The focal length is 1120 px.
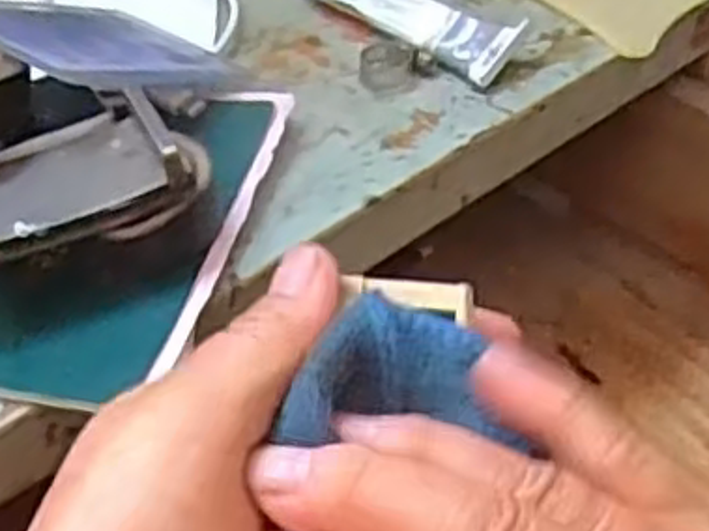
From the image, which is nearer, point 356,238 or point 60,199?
point 60,199

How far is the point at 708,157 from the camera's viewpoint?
1.492ft

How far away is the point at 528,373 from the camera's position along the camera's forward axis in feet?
0.814

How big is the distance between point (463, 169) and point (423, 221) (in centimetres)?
2.2

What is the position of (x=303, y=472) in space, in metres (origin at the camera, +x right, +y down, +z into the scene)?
(-0.010, 0.041, 0.223)

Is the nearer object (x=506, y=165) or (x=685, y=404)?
(x=506, y=165)

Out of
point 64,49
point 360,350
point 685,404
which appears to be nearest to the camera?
point 360,350

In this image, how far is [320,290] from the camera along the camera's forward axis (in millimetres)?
252

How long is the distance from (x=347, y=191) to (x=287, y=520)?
147 millimetres

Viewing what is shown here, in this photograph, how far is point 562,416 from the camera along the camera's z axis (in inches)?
9.53

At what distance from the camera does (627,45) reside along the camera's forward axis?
0.406 metres

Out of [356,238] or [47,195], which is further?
[356,238]

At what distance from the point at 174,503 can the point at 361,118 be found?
0.196m

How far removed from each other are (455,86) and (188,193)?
124 millimetres

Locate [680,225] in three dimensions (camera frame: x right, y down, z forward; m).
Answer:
(0.141, -0.017, 0.486)

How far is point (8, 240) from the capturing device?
0.292m

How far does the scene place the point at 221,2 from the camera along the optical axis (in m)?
0.435

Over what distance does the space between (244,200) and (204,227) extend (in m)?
0.017

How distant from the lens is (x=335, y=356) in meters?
0.238

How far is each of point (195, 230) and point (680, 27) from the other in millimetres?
212

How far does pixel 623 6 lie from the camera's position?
0.422 meters

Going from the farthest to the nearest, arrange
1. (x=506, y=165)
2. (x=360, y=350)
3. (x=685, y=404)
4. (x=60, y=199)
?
(x=685, y=404) > (x=506, y=165) > (x=60, y=199) > (x=360, y=350)

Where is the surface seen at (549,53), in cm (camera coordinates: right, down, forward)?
(7.1, -7.7, 40.9)
